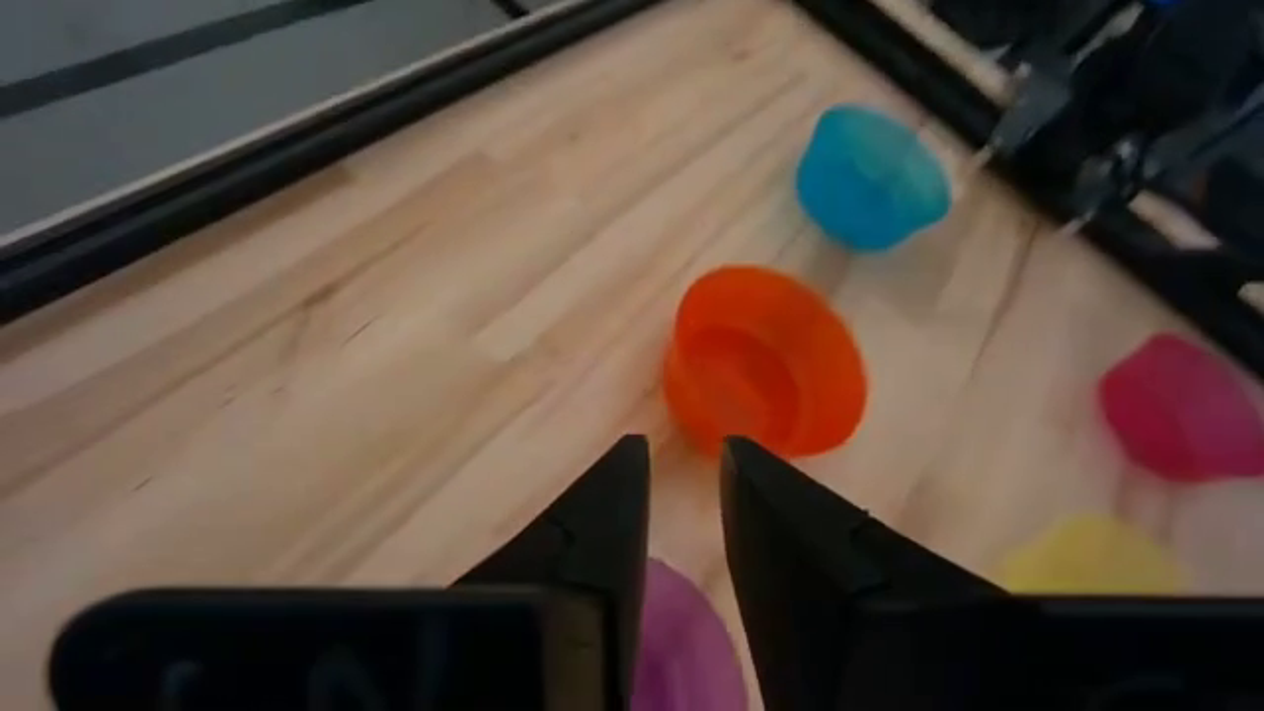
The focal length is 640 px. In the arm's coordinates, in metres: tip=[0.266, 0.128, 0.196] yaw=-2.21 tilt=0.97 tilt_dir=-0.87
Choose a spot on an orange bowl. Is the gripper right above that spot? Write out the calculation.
Orange bowl: pixel (765, 368)
Going straight down, the gripper lands at: (508, 657)
Error right in the picture ≈ 0.138 m
Error up in the picture ≈ 0.171 m
Picture right, in the arm's axes = (cos(yaw), sin(yaw)) = (cos(-2.21), sin(-2.21)) = (-0.597, -0.803)
Picture up, in the arm's axes = (-sin(yaw), cos(yaw)) = (0.803, -0.597)
Move = error right * picture right + error up * picture up = 0.138 * (-0.597, -0.803) + 0.171 * (0.803, -0.597) = (0.055, -0.213) m
Goal = tip + move = (0.266, 0.128) + (0.055, -0.213) = (0.321, -0.085) m
Distance to move = sqrt(0.055^2 + (-0.213)^2) = 0.220 m
Lined up (within 0.02 m)? 0.220 >= 0.02, so no
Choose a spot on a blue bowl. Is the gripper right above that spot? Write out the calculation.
Blue bowl: pixel (875, 190)
Going straight down, the gripper lands at: (508, 657)
Error right in the picture ≈ 0.226 m
Error up in the picture ≈ 0.318 m
Picture right, in the arm's axes = (cos(yaw), sin(yaw)) = (cos(-2.21), sin(-2.21)) = (-0.597, -0.803)
Picture up, in the arm's axes = (-sin(yaw), cos(yaw)) = (0.803, -0.597)
Move = error right * picture right + error up * picture up = 0.226 * (-0.597, -0.803) + 0.318 * (0.803, -0.597) = (0.120, -0.371) m
Goal = tip + move = (0.266, 0.128) + (0.120, -0.371) = (0.386, -0.243) m
Distance to move = sqrt(0.120^2 + (-0.371)^2) = 0.390 m
Lined up (within 0.02 m)? 0.390 >= 0.02, so no
